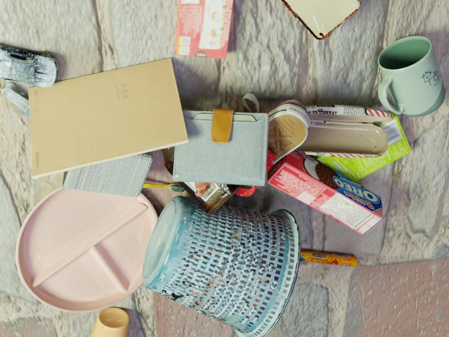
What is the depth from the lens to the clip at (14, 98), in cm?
78.2
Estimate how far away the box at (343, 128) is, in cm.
86.3
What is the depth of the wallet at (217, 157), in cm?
75.6
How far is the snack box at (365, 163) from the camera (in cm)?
93.8
